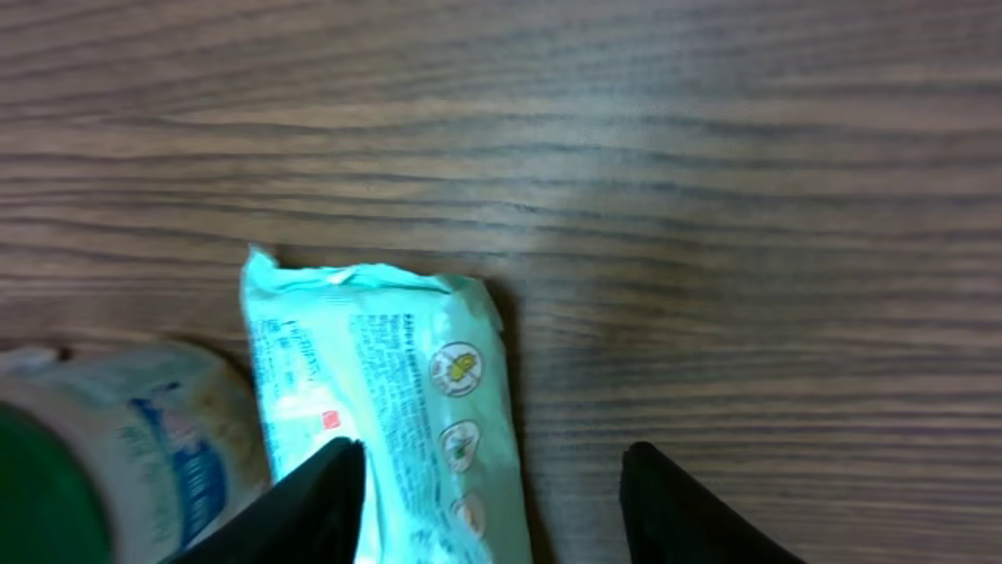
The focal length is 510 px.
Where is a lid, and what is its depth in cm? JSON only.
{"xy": [54, 525], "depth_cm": 9.6}
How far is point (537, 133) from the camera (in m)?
0.14
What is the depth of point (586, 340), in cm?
14.5
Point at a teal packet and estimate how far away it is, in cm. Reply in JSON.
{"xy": [378, 345], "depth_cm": 12.2}
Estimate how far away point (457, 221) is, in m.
0.15
